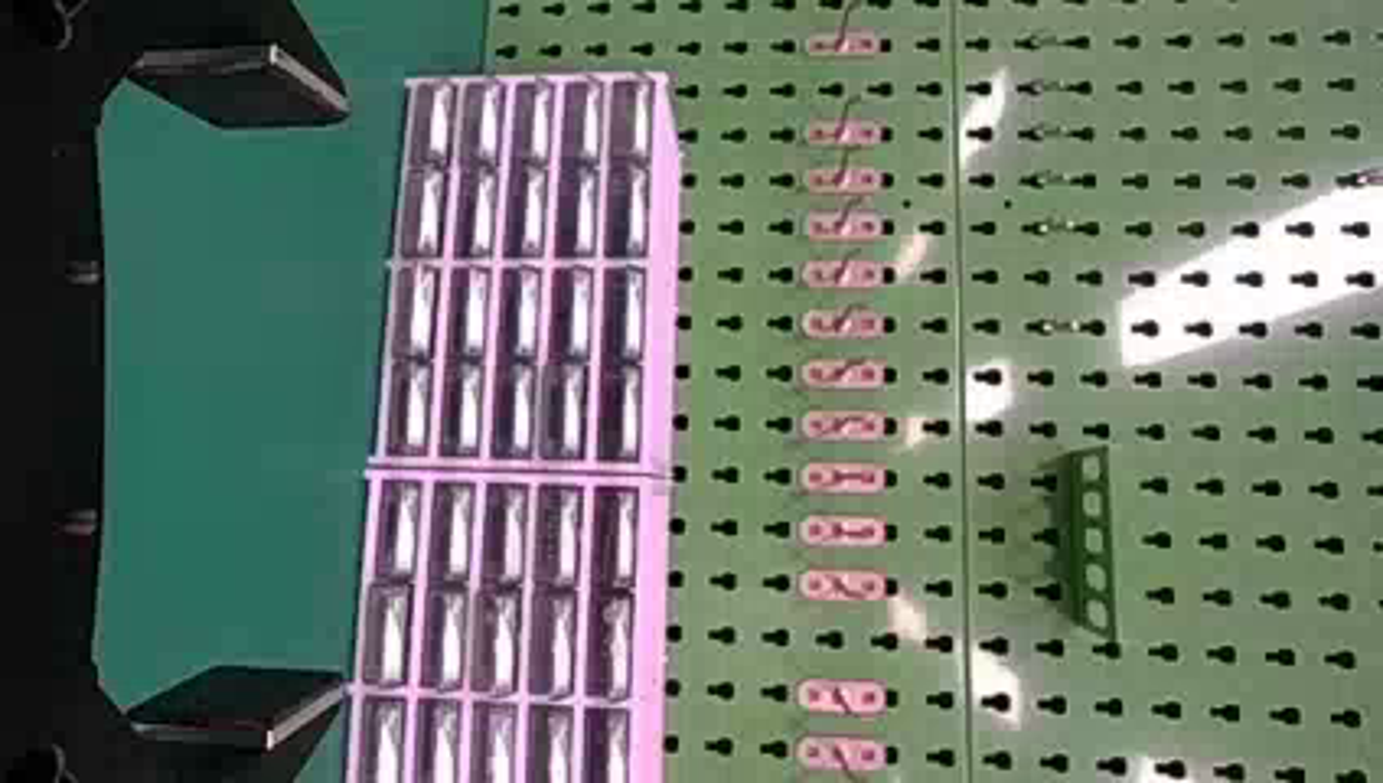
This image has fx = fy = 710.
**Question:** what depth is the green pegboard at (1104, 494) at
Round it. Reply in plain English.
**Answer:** The distance from the camera to the green pegboard at (1104, 494) is 59 cm.

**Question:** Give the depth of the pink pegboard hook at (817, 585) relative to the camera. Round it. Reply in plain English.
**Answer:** The camera depth at the pink pegboard hook at (817, 585) is 65 cm.

